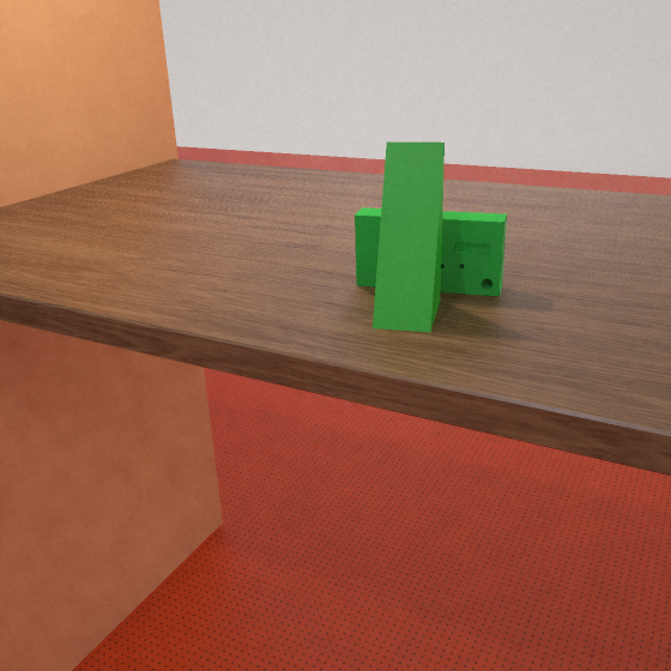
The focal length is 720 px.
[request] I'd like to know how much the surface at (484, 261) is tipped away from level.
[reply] 90°
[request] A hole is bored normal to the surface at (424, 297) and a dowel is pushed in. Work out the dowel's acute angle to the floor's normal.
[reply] 63°
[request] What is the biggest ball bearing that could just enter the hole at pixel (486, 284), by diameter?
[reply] 0.4 inches
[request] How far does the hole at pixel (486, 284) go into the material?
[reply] 0.5 inches
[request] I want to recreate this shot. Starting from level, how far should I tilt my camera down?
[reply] 24°
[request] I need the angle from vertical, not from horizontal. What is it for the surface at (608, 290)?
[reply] 90°
